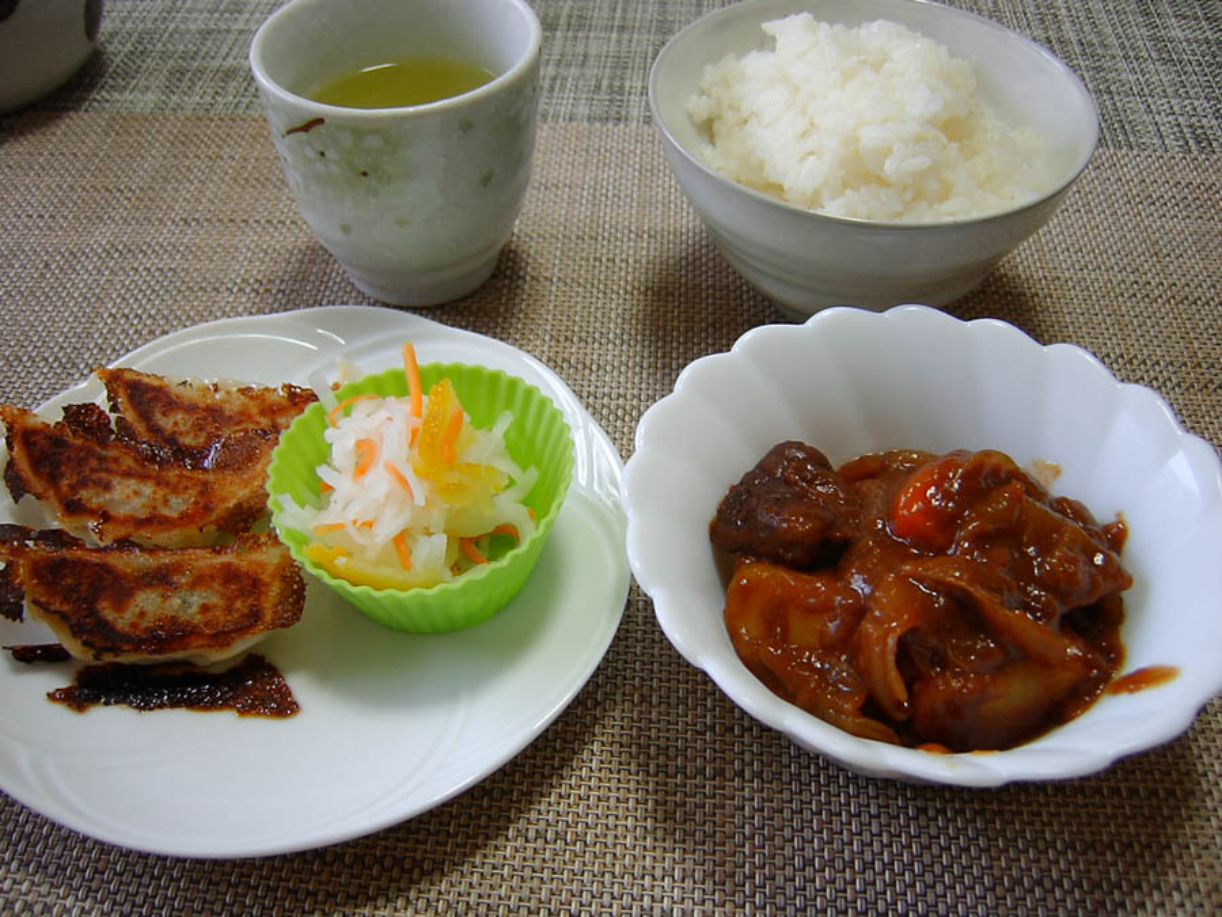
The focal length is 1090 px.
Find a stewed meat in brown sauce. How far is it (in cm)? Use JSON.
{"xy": [922, 592], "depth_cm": 21.8}
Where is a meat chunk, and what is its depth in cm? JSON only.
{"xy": [786, 510], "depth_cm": 23.3}
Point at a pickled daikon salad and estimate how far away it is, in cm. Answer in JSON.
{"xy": [413, 488], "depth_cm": 24.6}
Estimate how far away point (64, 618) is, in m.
0.238
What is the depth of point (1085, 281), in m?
0.354
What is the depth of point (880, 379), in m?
0.266
